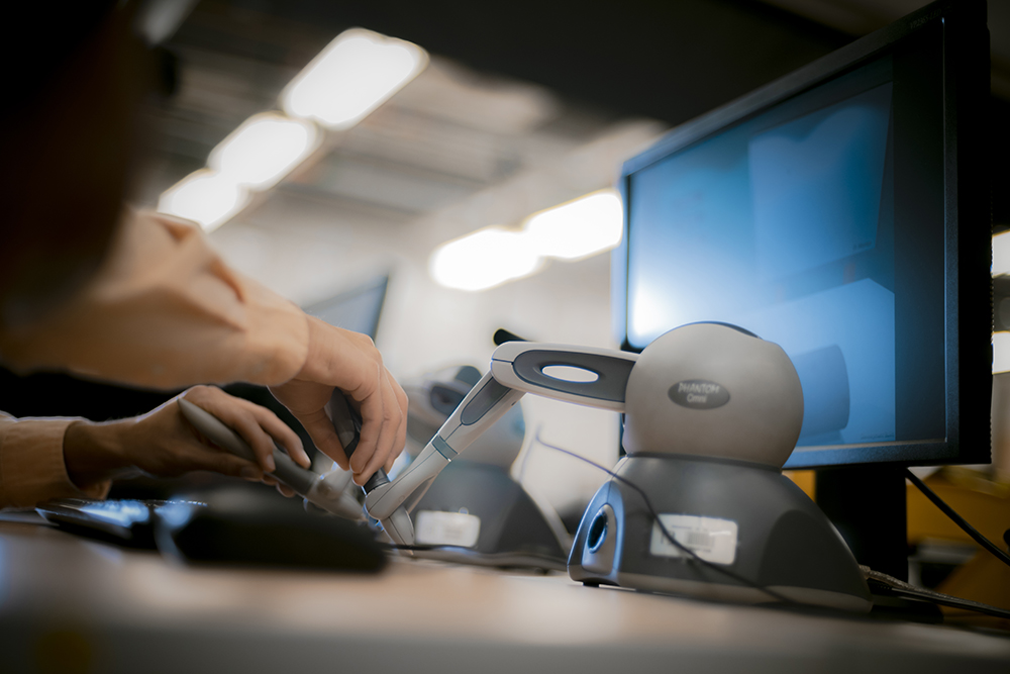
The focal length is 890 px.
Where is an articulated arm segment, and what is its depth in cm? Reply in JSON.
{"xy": [492, 406], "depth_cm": 62.1}
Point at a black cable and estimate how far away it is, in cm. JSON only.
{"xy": [664, 527], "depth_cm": 51.5}
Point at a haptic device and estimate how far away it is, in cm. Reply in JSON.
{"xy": [672, 469], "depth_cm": 53.2}
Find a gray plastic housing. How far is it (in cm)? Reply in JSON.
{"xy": [719, 494], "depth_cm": 51.3}
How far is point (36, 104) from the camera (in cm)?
34.2
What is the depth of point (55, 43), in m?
0.332
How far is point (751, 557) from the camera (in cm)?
49.7
